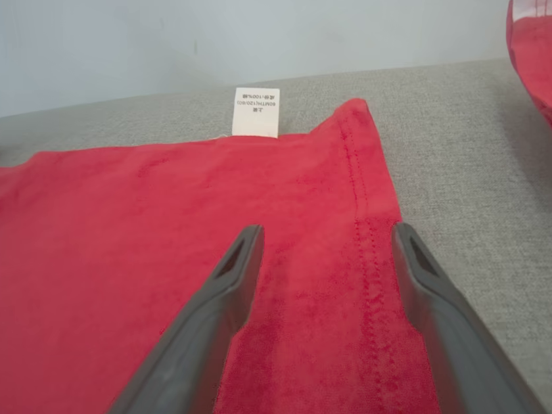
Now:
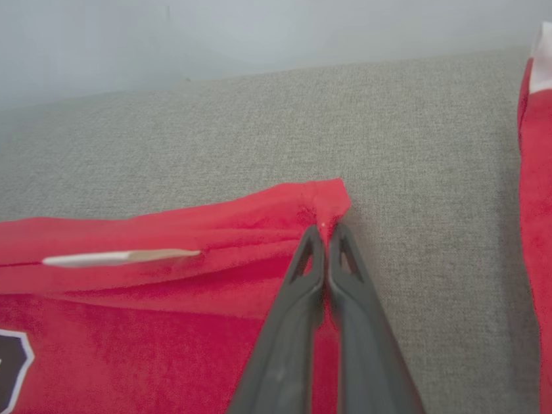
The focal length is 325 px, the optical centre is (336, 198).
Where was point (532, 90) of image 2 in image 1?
[515, 19]
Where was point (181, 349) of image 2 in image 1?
[244, 212]
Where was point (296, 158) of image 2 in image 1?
[332, 107]
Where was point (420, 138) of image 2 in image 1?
[433, 89]
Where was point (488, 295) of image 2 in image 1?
[507, 162]
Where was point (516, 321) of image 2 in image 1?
[533, 174]
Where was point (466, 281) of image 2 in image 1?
[487, 156]
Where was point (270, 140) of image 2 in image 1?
[309, 101]
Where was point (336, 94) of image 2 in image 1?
[360, 76]
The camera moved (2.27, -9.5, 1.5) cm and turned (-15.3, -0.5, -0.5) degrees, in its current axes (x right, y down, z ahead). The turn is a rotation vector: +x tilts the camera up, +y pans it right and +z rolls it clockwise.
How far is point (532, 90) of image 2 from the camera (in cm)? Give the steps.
Match in image 1: (515, 19)
Lens distortion: small
With the camera's turn undone = (515, 19) rotated by (15.3, 0.5, 0.5) degrees = (561, -117)
Parallax in y = -117 - 90 = -207 px
Pixels from centre = -117 - 198 = -315 px
Depth = (focal length * move down - pixels from centre * move ahead) / parallax = (325 * (-9.5) - (-315) * 1.5) / (-207) = (-3087.5 - (-472.5)) / (-207) = -2615 / (-207) = 12.6 cm
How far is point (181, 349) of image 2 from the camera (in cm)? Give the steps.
Match in image 1: (244, 212)
Lens distortion: small
With the camera's turn undone = (244, 212) rotated by (15.3, 0.5, 0.5) degrees = (245, 123)
Parallax in y = 123 - 349 = -226 px
Pixels from centre = 123 - 198 = -75 px
Depth = (focal length * move down - pixels from centre * move ahead) / parallax = (325 * (-9.5) - (-75) * 1.5) / (-226) = (-3087.5 - (-112.5)) / (-226) = -2975 / (-226) = 13.2 cm
